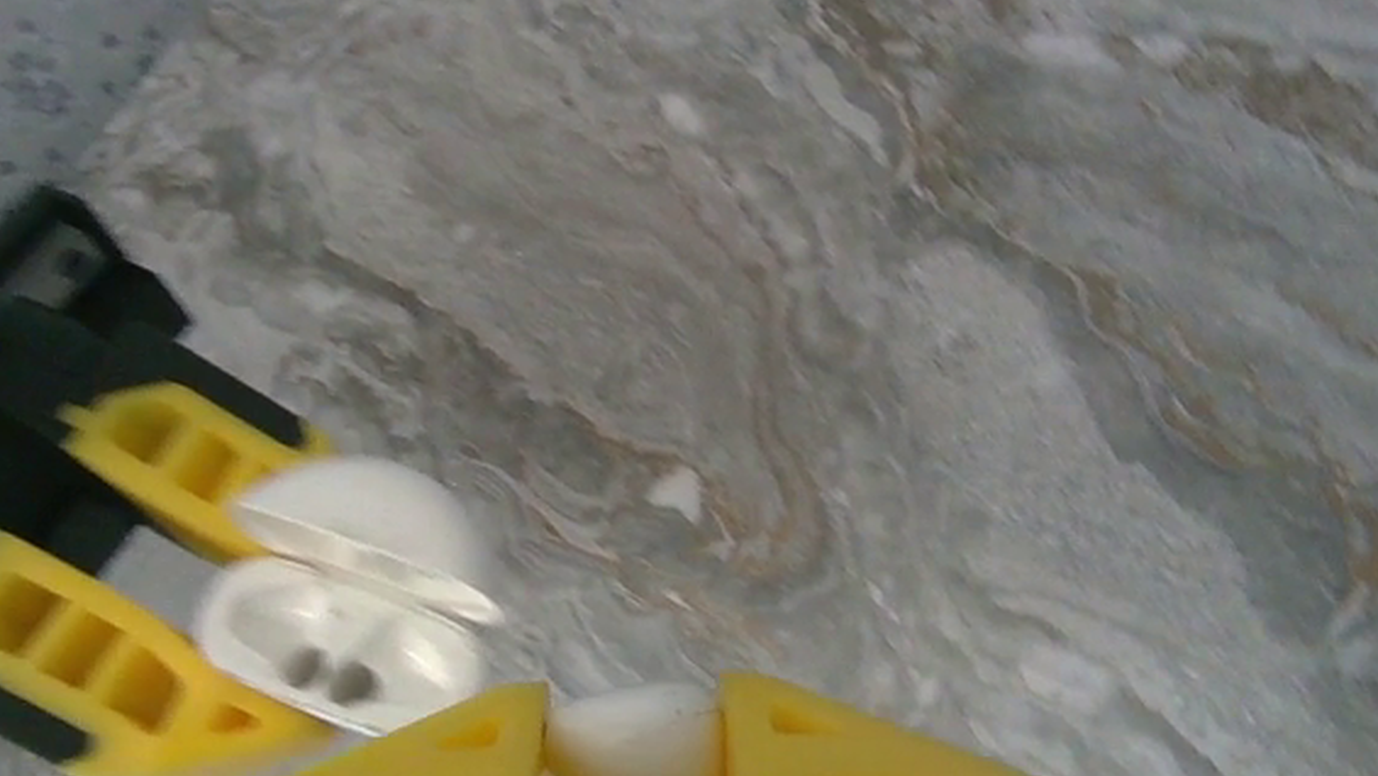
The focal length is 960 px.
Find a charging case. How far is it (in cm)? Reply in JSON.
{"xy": [347, 623], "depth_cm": 15.6}
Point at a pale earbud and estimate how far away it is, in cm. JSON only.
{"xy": [635, 750], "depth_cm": 8.6}
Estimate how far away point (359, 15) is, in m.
0.572
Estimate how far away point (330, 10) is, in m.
0.590
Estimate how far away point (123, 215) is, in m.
0.579
